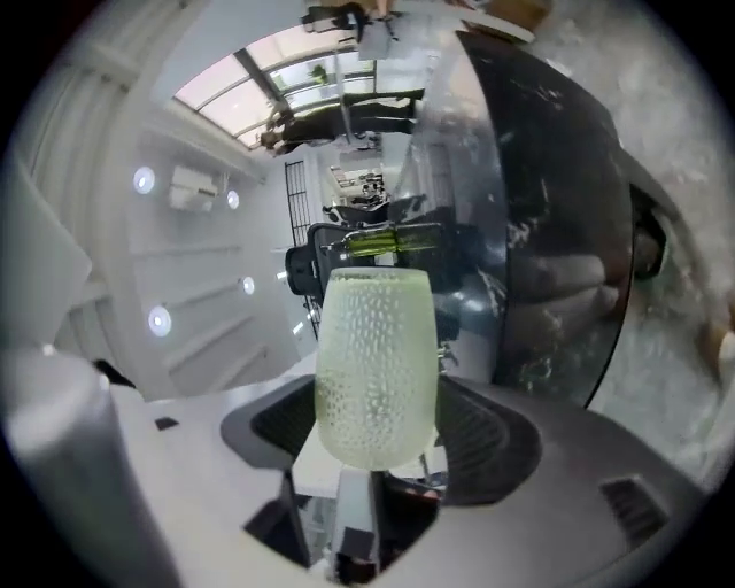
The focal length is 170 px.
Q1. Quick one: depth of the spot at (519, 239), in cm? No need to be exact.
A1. 6 centimeters

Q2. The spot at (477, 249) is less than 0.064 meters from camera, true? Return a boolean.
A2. False

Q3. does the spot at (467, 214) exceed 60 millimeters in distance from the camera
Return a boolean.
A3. True

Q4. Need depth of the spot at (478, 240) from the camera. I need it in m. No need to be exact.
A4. 0.09 meters

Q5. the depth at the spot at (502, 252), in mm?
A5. 70 millimeters

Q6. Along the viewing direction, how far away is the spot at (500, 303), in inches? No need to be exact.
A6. 3 inches

